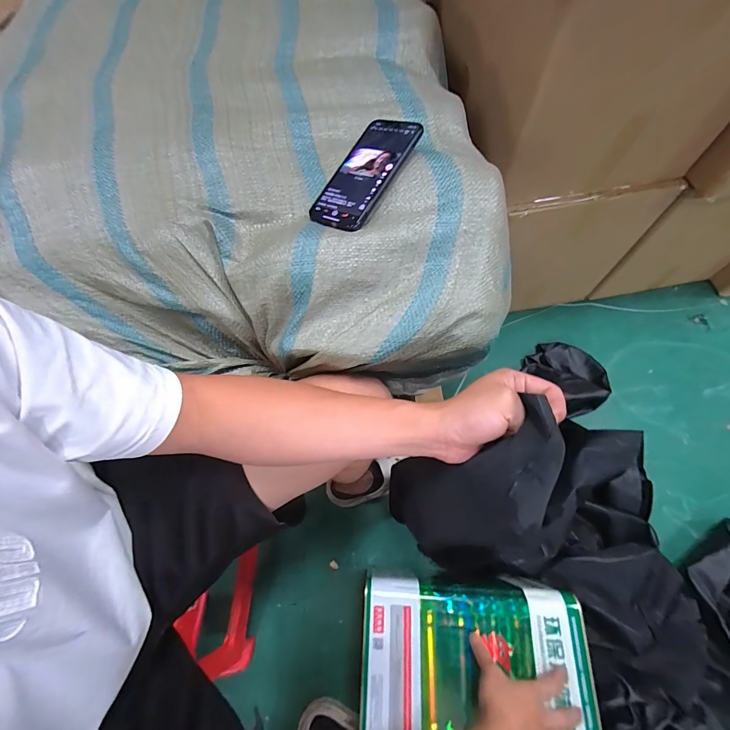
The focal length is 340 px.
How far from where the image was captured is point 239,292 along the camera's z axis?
0.413 m

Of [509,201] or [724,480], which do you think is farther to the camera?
[724,480]

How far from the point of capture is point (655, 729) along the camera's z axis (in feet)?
1.950

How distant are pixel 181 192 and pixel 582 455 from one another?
83.9 cm

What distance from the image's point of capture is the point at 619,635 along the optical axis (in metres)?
0.643

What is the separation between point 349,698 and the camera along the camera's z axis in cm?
67.2

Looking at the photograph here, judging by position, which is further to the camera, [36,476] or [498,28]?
[498,28]

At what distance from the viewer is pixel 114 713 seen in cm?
33.2

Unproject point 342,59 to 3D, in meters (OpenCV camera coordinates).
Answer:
(-0.034, -0.447, 0.503)

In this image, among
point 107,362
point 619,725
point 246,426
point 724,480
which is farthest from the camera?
point 724,480

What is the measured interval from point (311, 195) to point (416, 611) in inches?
25.24

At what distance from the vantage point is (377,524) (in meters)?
0.818

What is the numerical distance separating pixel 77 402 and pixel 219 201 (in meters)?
0.292

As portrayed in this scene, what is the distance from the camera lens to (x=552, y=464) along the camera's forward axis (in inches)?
10.44

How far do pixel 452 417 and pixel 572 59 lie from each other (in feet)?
1.819

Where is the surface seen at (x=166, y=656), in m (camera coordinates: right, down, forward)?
(-0.242, 0.355, 0.418)

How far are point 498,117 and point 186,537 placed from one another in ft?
3.015

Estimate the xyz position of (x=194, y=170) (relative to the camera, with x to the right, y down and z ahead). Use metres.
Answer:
(-0.217, -0.248, 0.437)

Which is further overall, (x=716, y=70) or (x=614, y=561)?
(x=614, y=561)

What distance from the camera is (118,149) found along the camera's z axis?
46.2 centimetres

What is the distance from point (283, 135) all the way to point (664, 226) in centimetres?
87.7

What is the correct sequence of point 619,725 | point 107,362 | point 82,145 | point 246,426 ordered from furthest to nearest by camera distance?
point 619,725 > point 82,145 > point 246,426 > point 107,362

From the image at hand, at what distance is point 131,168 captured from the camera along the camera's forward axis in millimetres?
450
